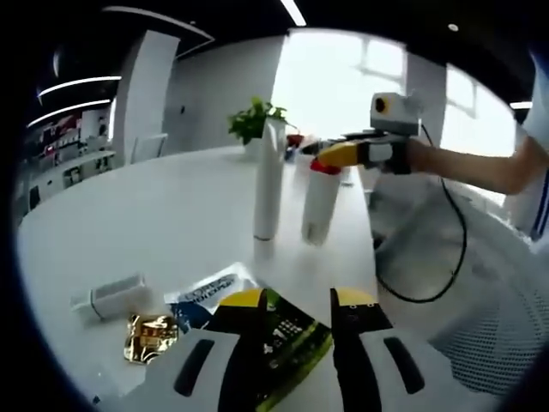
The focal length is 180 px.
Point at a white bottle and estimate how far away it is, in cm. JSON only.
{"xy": [322, 189], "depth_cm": 22.9}
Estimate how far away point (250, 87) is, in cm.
209.6
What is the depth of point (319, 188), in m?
0.230
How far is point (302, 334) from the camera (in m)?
0.151
